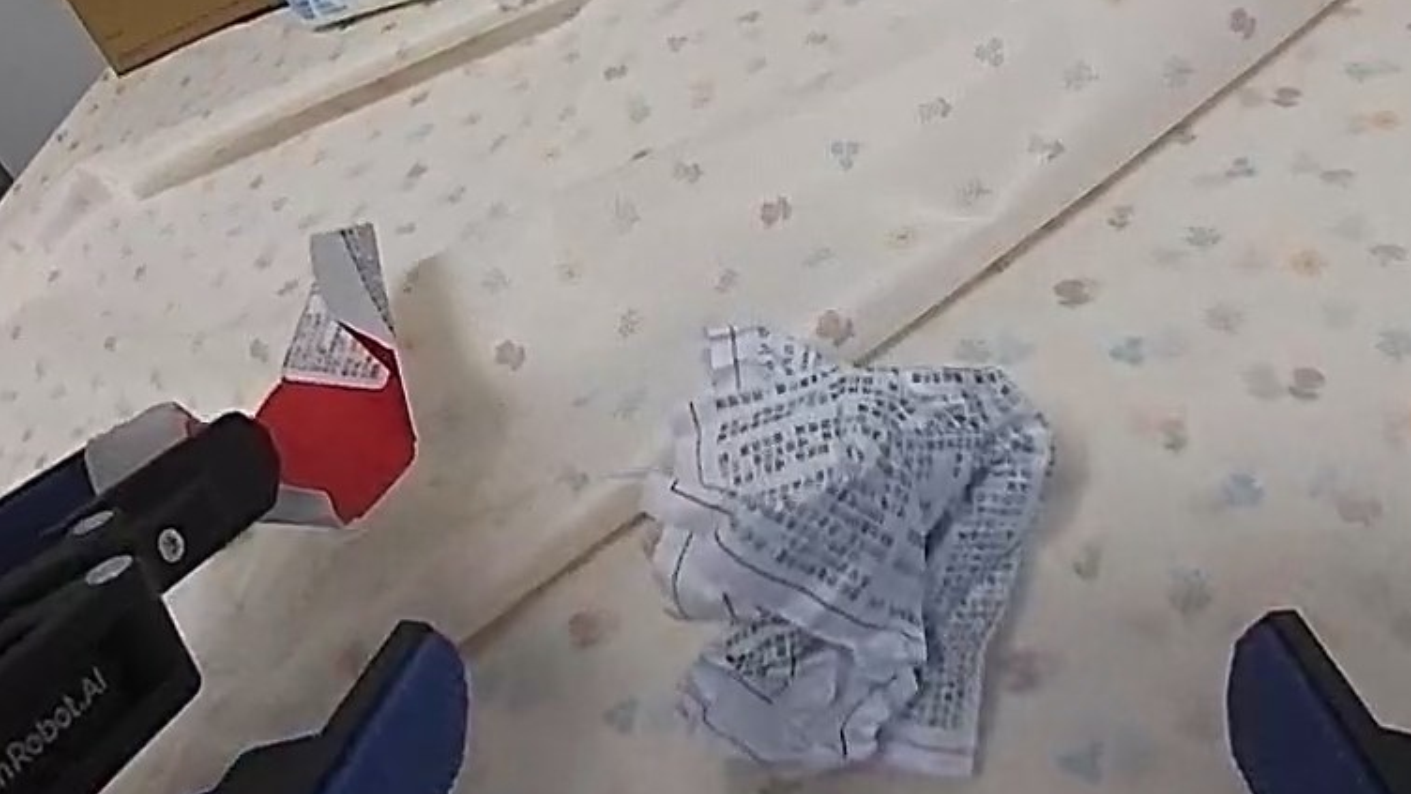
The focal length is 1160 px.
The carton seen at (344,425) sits 223 millimetres from the camera.
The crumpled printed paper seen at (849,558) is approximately 61 millimetres in width.
